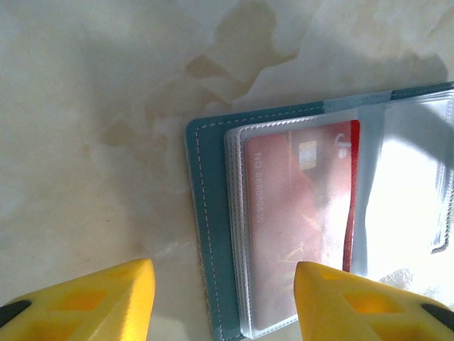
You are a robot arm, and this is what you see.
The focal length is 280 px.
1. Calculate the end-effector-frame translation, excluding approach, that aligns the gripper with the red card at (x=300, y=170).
3.0 centimetres right / 2.3 centimetres up
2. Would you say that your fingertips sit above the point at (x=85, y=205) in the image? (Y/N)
N
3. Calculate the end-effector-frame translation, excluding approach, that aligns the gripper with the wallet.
7.4 centimetres right / 2.6 centimetres up
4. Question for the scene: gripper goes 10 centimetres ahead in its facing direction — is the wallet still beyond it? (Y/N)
N
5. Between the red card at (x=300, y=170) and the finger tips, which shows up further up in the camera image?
the red card at (x=300, y=170)
